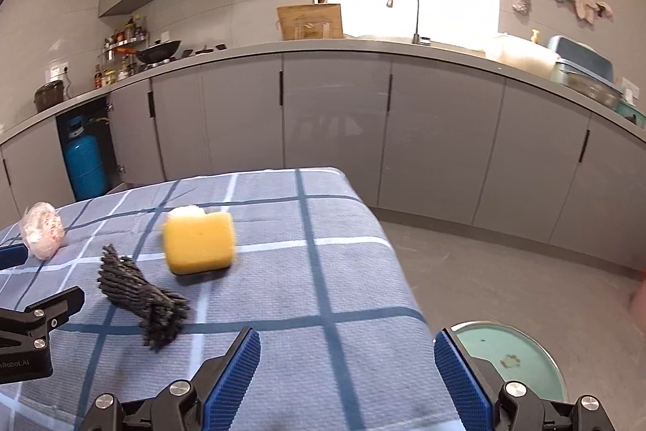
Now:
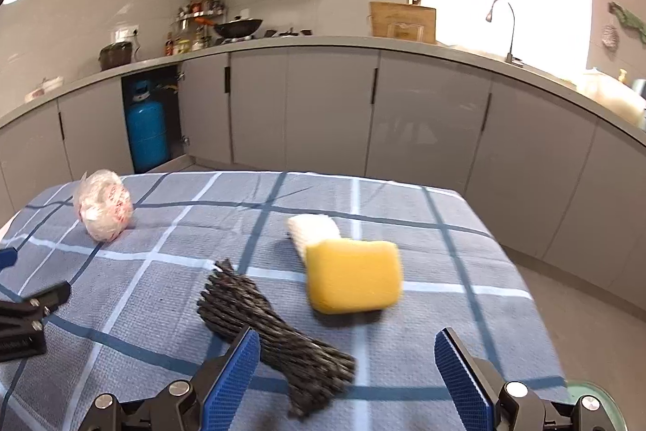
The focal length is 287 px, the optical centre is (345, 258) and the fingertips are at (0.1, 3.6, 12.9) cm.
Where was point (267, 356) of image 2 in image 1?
[135, 307]
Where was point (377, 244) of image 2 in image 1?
[214, 214]
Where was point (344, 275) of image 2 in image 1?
[183, 241]
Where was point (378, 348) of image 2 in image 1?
[217, 295]
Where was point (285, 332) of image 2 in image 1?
[142, 286]
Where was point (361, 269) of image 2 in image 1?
[199, 235]
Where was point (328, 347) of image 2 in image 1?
[172, 294]
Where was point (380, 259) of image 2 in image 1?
[215, 225]
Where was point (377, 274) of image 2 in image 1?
[212, 237]
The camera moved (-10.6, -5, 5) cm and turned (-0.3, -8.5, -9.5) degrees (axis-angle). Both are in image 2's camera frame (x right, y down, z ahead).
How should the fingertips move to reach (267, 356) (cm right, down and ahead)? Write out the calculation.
Same point in image 1: (135, 307)
Lens distortion: large, but it mostly cancels out here
Corrected for the turn = (135, 307) rotated by (0.3, 8.5, 9.5) degrees = (190, 272)
Shift in y = 272 − 356 = -84 px
Pixels from centre = 272 − 258 = 14 px
Depth = (focal length × move down − pixels from centre × move ahead) / shift = (287 × (-5) − 14 × 5) / (-84) = (-1435 − 70) / (-84) = -1505 / (-84) = 17.9 cm
Right of the camera ≈ -5.3 cm
Down from the camera ≈ 6.6 cm
Offset = (right, down, depth) − fingertips = (-5.3, 6.6, 17.9) − (0.1, 3.6, 12.9) = (-5.4, 3.0, 5.0) cm
Between the fingers? no
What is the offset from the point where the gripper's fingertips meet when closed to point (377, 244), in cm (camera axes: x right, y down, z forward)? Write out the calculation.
Same point in image 1: (214, 214)
Lens distortion: too large to triangulate
Depth by eye ≈ 22.2 cm
Right of the camera = (x − centre x) × depth / focal length = (377 − 345) × 22.2 / 287 = 2.5 cm
Down from the camera = (y − centre y) × depth / focal length = (244 − 258) × 22.2 / 287 = -1.1 cm
Offset = (right, down, depth) − fingertips = (2.5, -1.1, 22.2) − (0.1, 3.6, 12.9) = (2.4, -4.7, 9.3) cm
Between the fingers? no
